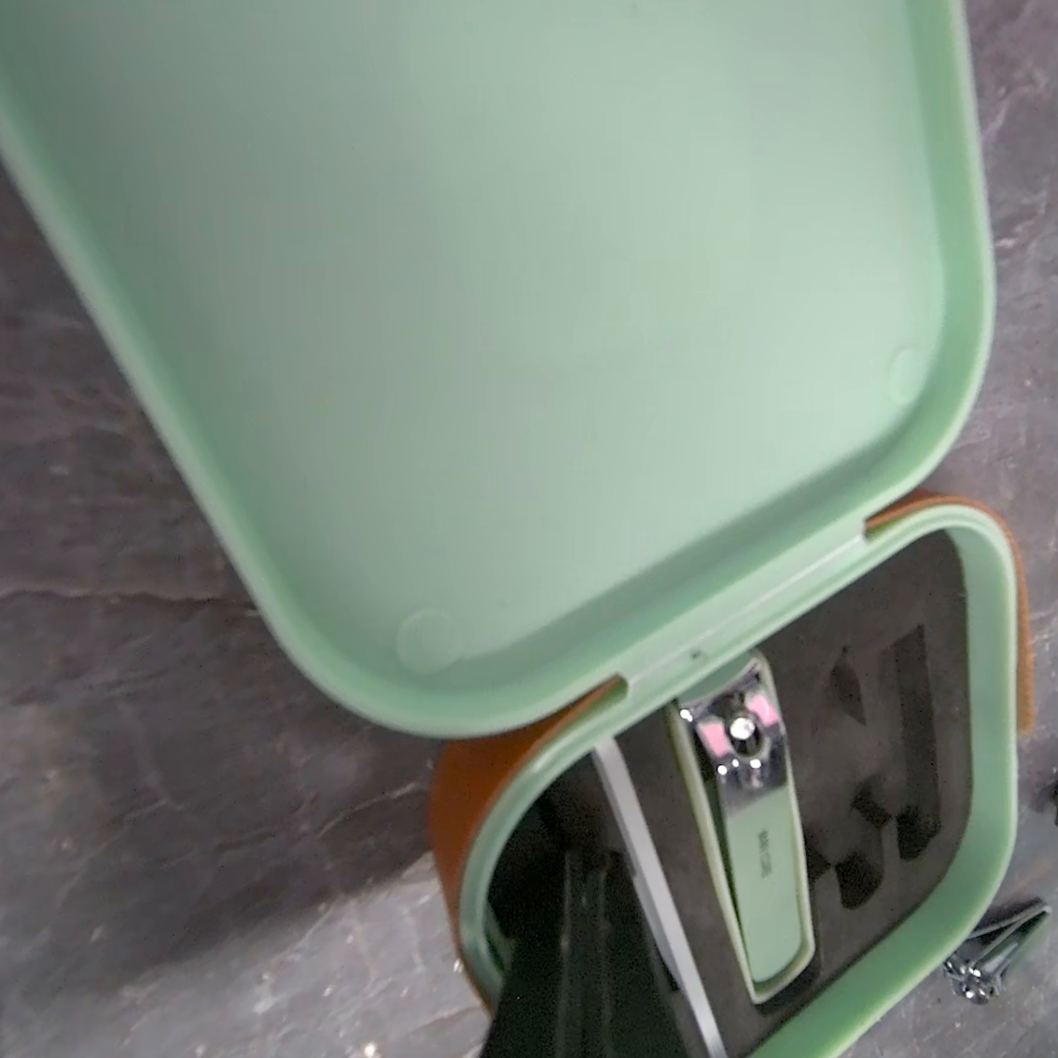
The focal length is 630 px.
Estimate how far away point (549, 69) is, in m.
0.070
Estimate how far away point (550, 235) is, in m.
0.073
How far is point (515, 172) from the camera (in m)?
0.071
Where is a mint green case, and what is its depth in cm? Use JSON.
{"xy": [536, 282], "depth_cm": 7.3}
